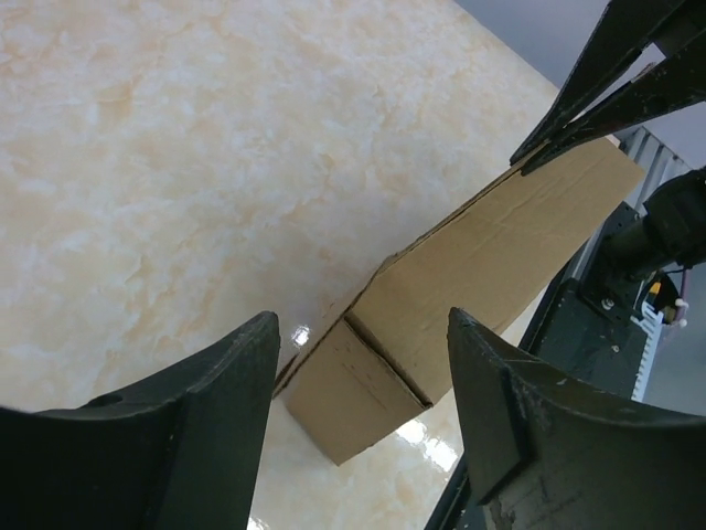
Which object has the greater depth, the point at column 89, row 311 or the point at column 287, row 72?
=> the point at column 287, row 72
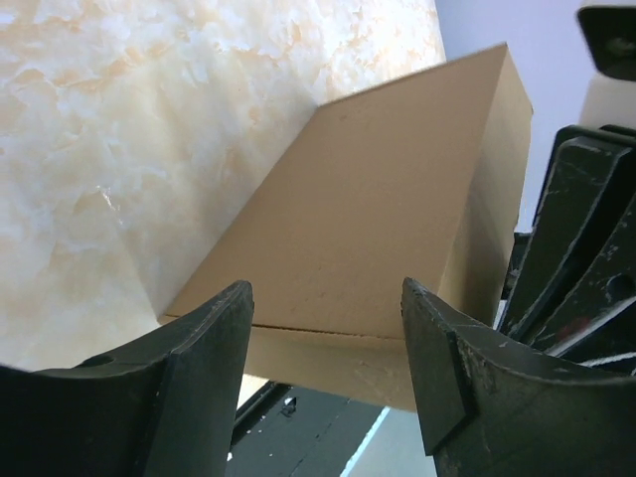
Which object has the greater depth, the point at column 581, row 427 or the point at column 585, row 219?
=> the point at column 585, row 219
